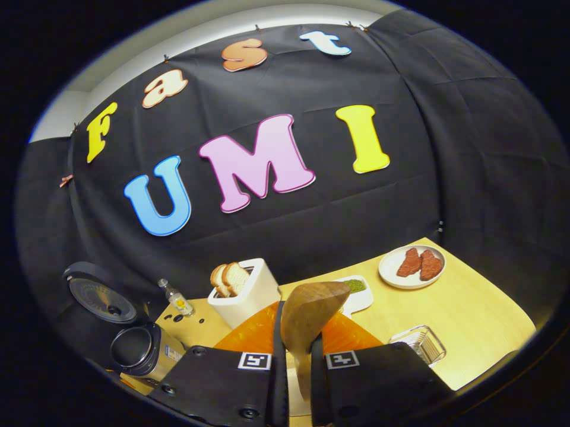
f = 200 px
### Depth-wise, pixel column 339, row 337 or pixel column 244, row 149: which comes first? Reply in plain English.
Pixel column 339, row 337 sits closer.

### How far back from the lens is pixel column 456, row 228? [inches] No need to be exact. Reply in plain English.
Roughly 24 in from the viewpoint.

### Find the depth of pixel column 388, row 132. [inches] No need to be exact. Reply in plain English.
24 in.

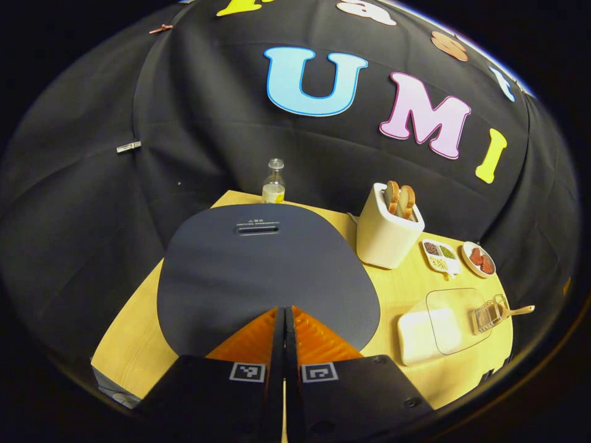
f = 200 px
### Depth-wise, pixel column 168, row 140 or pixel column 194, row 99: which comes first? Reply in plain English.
Pixel column 194, row 99 sits closer.

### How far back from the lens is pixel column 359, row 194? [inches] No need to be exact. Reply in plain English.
Roughly 27 in from the viewpoint.

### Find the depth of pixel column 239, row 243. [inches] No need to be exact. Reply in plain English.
8 in.

